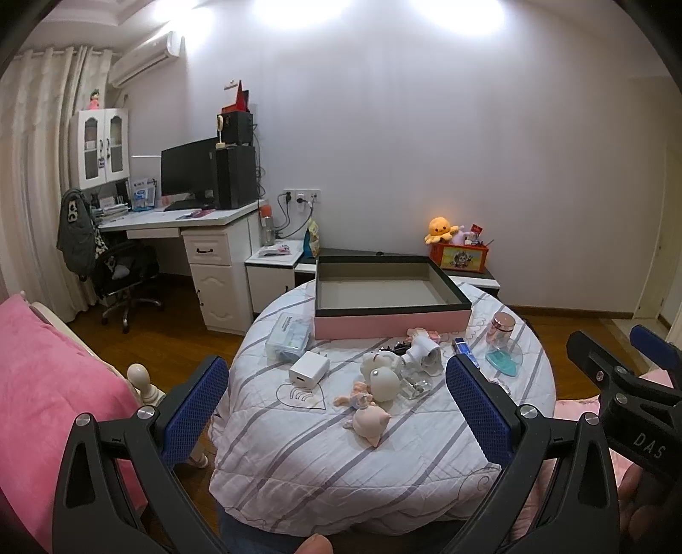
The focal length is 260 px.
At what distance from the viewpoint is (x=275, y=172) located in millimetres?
1583

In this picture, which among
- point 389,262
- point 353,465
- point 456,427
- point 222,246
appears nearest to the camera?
point 353,465

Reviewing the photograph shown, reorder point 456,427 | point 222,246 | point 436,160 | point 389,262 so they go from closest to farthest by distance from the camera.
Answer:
point 456,427 < point 389,262 < point 222,246 < point 436,160

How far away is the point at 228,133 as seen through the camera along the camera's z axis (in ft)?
4.050

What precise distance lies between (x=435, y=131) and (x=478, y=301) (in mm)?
1258

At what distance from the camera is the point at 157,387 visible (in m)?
1.065

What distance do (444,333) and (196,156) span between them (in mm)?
1755

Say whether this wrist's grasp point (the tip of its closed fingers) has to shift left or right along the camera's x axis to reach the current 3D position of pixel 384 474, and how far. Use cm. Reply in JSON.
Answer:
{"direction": "right", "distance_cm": 5.3}

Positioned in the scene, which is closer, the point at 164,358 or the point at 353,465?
the point at 353,465

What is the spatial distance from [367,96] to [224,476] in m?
1.748

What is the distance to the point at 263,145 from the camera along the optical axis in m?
1.514

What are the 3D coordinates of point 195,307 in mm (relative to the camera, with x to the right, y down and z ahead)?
(-1036, 205, 1762)

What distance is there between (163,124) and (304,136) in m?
1.246

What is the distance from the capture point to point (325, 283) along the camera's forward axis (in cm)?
61.1

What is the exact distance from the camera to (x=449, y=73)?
1.126 metres

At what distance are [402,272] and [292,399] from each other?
1.407 ft

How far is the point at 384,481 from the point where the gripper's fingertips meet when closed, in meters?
0.202

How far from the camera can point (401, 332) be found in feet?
1.433

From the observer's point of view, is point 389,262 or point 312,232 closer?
point 389,262

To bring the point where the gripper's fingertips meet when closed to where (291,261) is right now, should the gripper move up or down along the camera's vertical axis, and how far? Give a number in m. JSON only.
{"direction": "up", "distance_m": 0.143}

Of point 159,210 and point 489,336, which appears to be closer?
point 489,336

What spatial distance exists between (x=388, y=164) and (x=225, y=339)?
1.448 metres

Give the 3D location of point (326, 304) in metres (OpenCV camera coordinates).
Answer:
(-0.017, 0.049, 0.528)

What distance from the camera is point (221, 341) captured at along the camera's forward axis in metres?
1.459

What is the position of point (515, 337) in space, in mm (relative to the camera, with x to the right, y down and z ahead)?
(352, 111, 414)

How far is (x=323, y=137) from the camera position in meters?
1.444

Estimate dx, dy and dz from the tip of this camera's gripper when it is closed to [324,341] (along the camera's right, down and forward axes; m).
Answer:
(-0.017, 0.066, 0.298)
